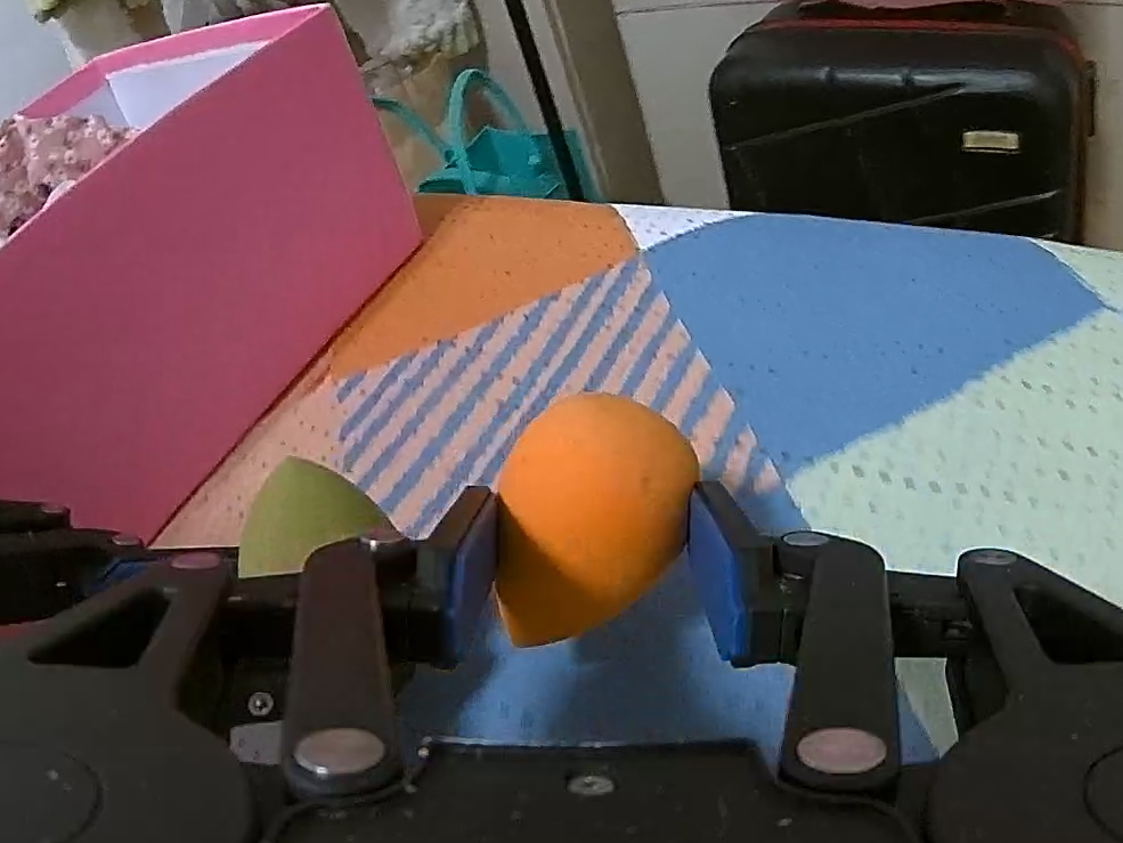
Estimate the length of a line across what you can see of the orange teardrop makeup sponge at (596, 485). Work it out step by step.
Real size ≈ 4.2 cm
Edge pixels: (596, 395), (596, 624)
Size in the image = 624 − 395 = 229 px
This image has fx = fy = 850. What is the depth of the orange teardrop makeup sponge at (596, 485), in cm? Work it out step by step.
Depth = focal length × real size / size in the image = 850 × 4.2 / 229 = 15.6 cm
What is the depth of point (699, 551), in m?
0.133
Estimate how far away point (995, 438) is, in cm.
20.0
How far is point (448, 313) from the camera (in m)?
0.310
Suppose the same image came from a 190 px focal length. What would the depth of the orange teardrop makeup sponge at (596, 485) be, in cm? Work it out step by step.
Depth = focal length × real size / size in the image = 190 × 4.2 / 229 = 3.5 cm
